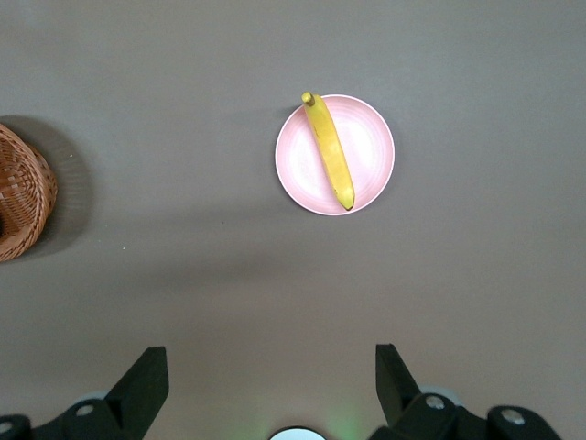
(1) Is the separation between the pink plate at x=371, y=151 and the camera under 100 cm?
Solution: yep
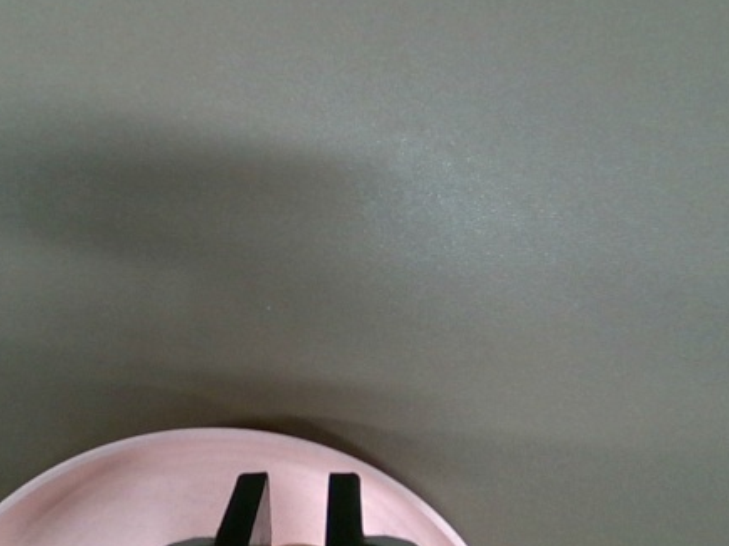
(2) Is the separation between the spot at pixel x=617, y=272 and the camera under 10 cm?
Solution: nope
